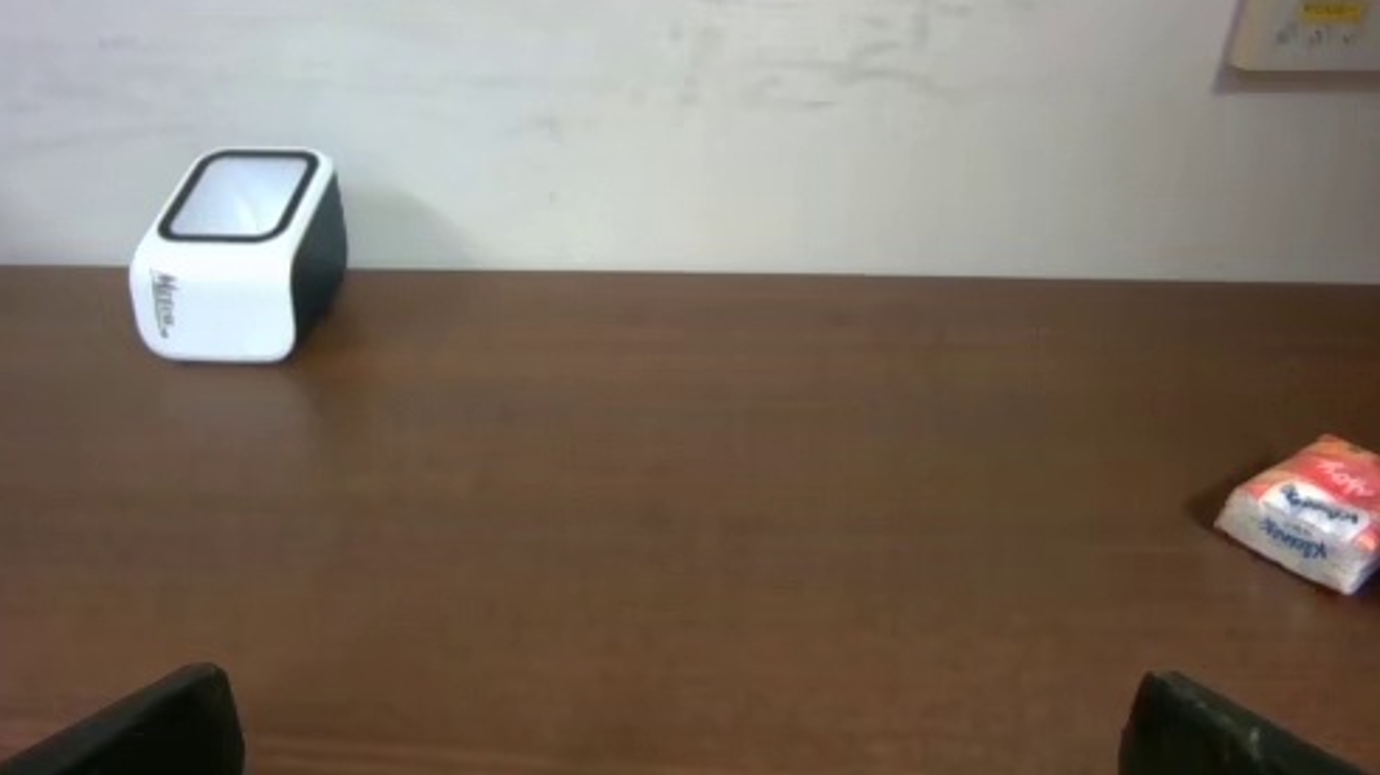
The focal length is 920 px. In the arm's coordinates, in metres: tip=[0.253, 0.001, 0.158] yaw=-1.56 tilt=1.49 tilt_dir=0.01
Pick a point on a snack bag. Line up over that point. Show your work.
Snack bag: at (1325, 508)
Spot straight below the gripper: below the picture
Offset right in the picture ≈ 0.257 m
Offset up in the picture ≈ 0.226 m
Picture right, in the arm's axes = (cos(yaw), sin(yaw)) = (cos(-1.56), sin(-1.56)) = (0.011, -1.000)
Picture up, in the arm's axes = (-sin(yaw), cos(yaw)) = (1.000, 0.011)
Move = offset right × picture right + offset up × picture up = 0.257 × (0.011, -1.000) + 0.226 × (1.000, 0.011) = (0.229, -0.255) m
New position = tip + move = (0.253, 0.001) + (0.229, -0.255) = (0.482, -0.254) m
Distance to move = √(0.229² + (-0.255)²) = 0.343 m
Lined up before moving (within 0.02 m)? 0.343 ≥ 0.02, so no
